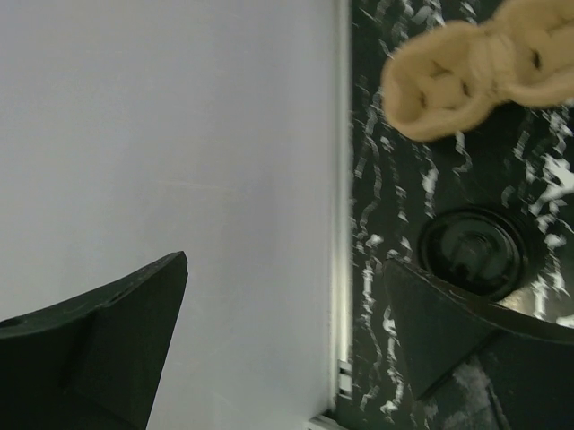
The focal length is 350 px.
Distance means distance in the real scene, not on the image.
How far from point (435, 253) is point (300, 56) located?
13.95 inches

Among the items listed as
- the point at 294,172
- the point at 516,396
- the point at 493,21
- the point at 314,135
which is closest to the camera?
the point at 516,396

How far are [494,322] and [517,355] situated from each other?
0.57 inches

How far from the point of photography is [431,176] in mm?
419

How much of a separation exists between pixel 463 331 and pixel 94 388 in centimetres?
8.8

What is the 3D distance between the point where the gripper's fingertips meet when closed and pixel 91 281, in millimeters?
234

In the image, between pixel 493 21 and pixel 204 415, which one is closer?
pixel 493 21

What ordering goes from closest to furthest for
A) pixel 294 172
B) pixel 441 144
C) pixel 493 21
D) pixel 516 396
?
pixel 516 396, pixel 493 21, pixel 441 144, pixel 294 172

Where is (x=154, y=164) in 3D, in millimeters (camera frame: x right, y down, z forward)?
(-134, -54, 350)

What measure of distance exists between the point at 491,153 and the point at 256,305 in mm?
326

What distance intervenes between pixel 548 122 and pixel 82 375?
0.43 meters

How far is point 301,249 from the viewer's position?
1.673 ft

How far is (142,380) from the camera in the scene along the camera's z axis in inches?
4.22

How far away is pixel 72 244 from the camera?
0.29 meters

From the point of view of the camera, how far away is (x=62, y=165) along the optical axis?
0.950ft

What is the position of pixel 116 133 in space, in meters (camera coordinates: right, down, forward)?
(-0.160, -0.079, 0.322)

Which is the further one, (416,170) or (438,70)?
(416,170)

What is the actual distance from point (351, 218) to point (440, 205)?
0.406 ft

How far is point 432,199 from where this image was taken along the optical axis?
41.7 cm

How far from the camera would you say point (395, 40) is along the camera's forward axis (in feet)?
1.52

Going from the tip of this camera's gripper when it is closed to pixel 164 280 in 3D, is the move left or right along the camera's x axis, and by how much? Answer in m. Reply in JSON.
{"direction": "left", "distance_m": 0.042}

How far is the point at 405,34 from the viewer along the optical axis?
0.45 m

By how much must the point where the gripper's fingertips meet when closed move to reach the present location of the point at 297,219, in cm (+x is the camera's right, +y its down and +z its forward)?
(1.5, -1.8, 35.5)

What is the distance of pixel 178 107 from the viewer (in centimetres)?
37.0

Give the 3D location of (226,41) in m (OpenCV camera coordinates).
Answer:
(-0.075, -0.213, 0.419)

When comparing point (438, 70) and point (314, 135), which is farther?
point (314, 135)

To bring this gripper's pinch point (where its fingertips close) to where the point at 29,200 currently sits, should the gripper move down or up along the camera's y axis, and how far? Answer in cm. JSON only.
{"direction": "up", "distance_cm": 3.4}
